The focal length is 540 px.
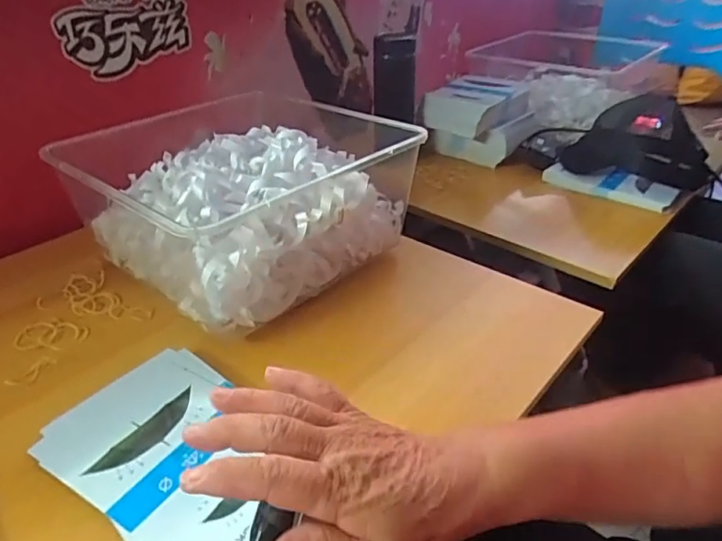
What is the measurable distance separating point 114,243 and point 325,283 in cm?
22.8

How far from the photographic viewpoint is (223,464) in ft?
0.78

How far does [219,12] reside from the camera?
82.0cm

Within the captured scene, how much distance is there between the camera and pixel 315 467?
0.798ft

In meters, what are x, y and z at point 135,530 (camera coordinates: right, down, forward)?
(-0.142, 0.163, 0.337)

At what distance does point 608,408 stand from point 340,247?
0.31m

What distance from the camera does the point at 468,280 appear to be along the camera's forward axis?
60.0 centimetres

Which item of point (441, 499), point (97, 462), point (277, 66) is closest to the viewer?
point (441, 499)

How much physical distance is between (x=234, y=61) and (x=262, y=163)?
37.4 cm

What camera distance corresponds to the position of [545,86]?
1.18m

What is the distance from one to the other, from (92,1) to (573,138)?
2.664 ft

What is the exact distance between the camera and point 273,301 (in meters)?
0.50

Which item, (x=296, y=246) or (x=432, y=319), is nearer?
(x=296, y=246)

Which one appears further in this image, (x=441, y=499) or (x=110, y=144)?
(x=110, y=144)

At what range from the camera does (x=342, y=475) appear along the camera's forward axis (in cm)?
24.0

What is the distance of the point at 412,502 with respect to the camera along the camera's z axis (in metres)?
0.24

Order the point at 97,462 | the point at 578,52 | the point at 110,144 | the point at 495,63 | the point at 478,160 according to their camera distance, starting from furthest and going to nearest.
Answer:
1. the point at 578,52
2. the point at 495,63
3. the point at 478,160
4. the point at 110,144
5. the point at 97,462

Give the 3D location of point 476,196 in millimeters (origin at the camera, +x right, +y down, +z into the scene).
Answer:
(195, -126, 917)

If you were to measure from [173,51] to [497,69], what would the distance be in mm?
679

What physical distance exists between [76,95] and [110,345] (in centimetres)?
38.9

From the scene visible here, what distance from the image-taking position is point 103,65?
68.7 cm

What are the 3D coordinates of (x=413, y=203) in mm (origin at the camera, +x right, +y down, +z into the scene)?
(83, -105, 850)

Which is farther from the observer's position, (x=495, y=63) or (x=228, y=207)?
(x=495, y=63)
